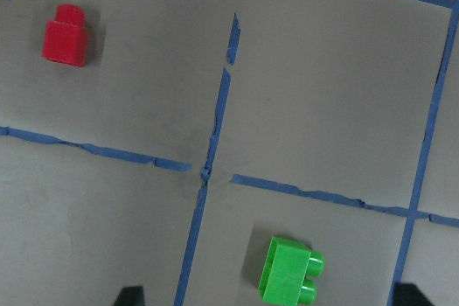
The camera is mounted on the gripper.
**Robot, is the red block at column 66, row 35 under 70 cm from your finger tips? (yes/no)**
yes

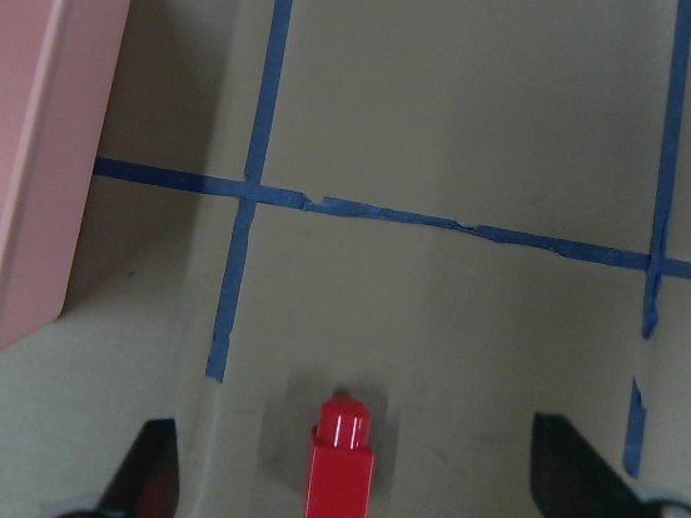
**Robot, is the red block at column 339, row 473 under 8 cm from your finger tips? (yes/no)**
no

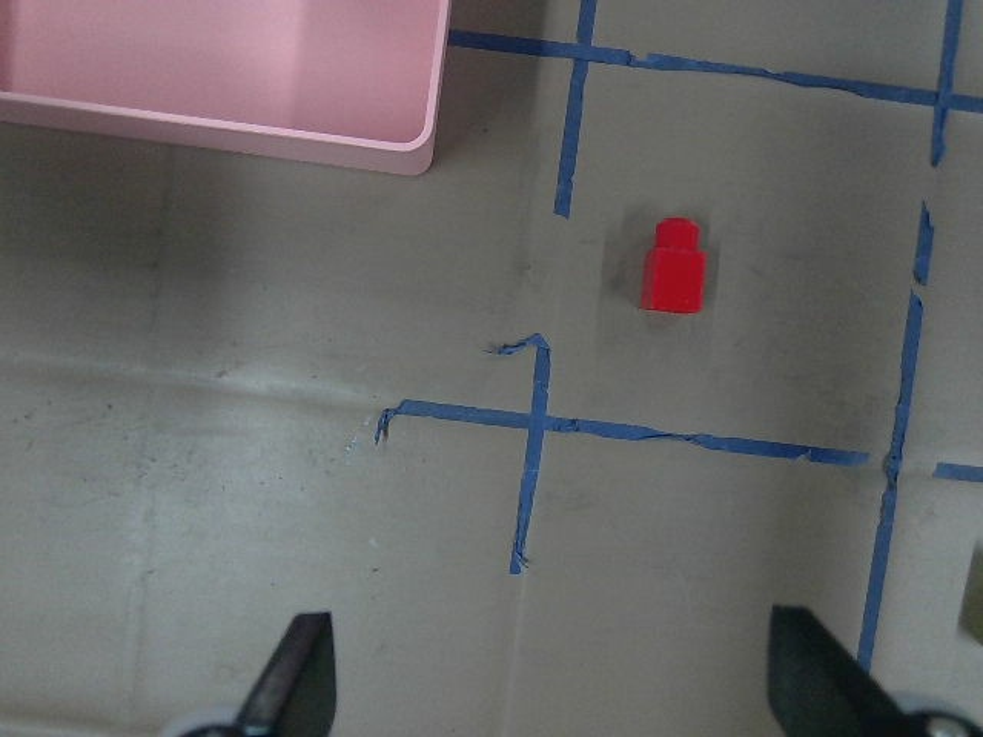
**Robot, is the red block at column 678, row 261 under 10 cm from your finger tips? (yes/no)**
no

